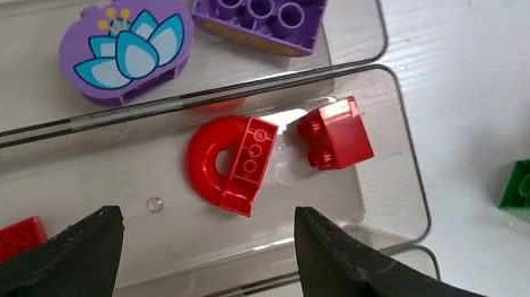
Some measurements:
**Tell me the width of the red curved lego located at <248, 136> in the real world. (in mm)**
41 millimetres

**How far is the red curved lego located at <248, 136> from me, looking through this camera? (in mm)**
220 millimetres

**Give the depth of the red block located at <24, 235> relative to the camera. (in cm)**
21.3 centimetres

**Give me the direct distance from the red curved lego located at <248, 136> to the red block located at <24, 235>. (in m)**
0.119 metres

